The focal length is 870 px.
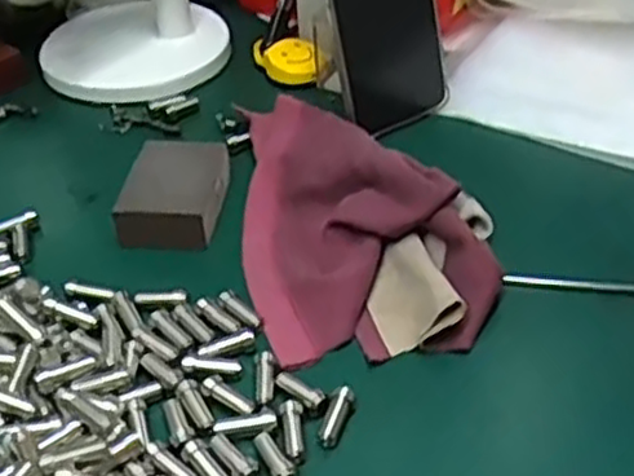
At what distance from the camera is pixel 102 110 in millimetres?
584

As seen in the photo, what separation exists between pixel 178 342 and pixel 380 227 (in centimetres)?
11.5

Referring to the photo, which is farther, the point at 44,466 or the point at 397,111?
the point at 397,111

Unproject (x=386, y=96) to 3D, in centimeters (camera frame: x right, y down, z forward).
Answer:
(4.8, -9.8, 59.7)

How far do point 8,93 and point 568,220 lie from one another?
0.381 metres

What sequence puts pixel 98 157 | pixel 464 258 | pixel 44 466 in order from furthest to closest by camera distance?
pixel 98 157 > pixel 464 258 > pixel 44 466

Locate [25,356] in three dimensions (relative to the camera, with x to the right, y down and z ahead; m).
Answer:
(-0.128, 0.052, 0.385)

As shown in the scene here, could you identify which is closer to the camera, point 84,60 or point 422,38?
point 422,38

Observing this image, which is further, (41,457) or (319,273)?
(319,273)

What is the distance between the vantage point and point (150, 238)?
0.472 metres

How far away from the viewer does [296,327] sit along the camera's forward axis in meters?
0.417

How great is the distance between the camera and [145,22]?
64.2 cm

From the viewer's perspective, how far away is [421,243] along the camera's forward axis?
43.5 cm

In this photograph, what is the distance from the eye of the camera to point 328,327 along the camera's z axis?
41.6 centimetres

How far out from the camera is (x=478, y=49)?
2.005 ft

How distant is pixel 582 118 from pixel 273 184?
204mm

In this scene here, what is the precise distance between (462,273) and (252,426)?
0.127m

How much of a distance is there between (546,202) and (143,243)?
23.8 cm

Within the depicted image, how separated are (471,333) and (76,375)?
0.181m

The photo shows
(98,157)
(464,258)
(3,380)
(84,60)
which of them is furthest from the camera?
(84,60)

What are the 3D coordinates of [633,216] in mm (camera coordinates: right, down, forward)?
(178, -12, 479)

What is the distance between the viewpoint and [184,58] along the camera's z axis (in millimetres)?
618

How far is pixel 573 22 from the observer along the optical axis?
58.1 cm
